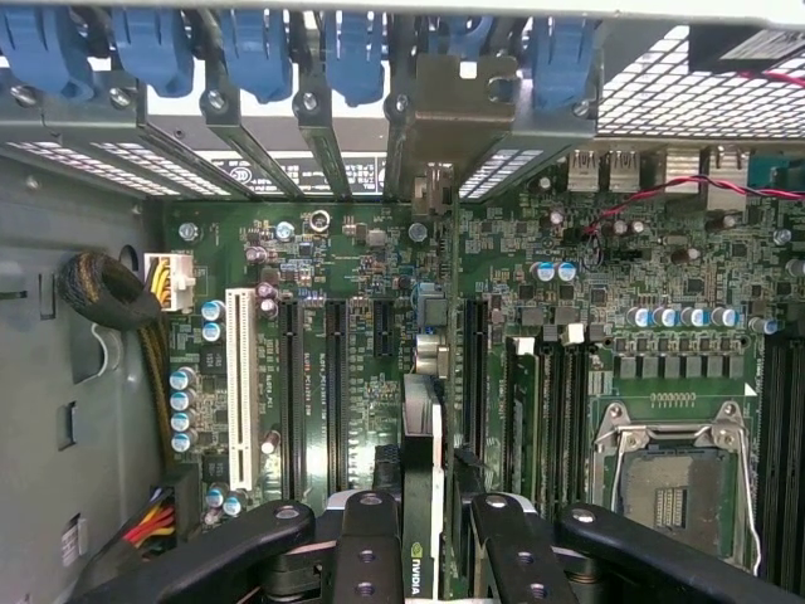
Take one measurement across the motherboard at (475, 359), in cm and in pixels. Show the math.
Actual span ≈ 26.9 cm
Edges: (170, 335), (762, 382)
Span in pixels = sqrt((762 - 170)^2 + (382 - 335)^2) = 594 px
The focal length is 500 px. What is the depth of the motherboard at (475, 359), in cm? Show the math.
Depth = focal length * actual span / span in pixels = 500 * 26.9 / 594 = 22.6 cm
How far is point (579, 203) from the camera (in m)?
0.216
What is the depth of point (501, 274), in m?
0.219
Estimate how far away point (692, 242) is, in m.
0.223
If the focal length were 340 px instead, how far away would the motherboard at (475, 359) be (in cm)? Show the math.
Depth = focal length * actual span / span in pixels = 340 * 26.9 / 594 = 15.4 cm
